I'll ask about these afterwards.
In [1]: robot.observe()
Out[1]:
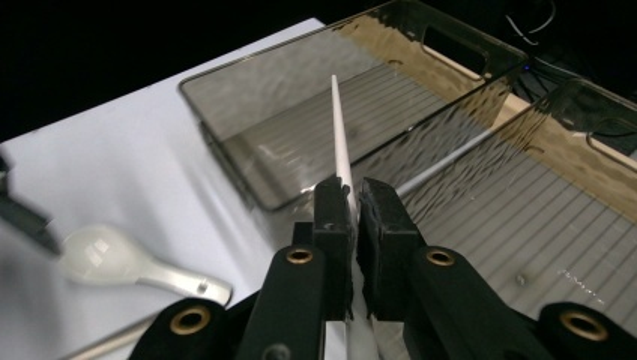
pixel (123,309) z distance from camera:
0.238 m
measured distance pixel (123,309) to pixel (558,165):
0.379 m
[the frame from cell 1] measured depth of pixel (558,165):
0.292 m
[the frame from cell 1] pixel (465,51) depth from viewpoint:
0.337 m
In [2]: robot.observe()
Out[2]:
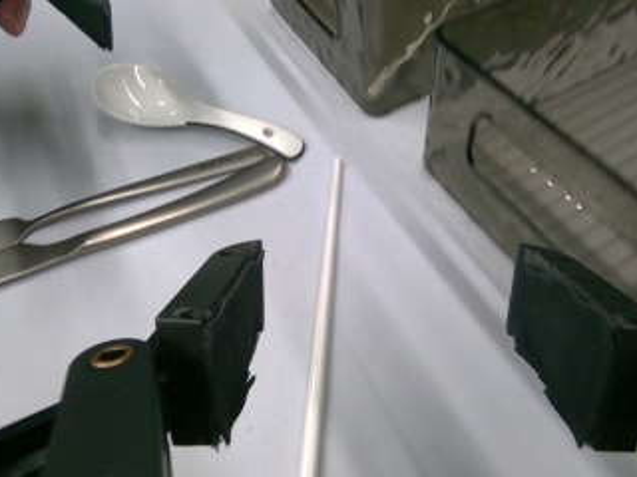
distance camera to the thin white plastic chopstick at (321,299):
0.194 m
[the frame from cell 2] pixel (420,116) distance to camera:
0.250 m
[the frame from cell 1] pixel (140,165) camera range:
0.322 m
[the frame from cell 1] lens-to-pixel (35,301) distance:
0.242 m
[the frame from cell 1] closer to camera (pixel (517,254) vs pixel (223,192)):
pixel (517,254)
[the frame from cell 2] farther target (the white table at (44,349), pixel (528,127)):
the white table at (44,349)
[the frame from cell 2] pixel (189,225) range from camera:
0.227 m
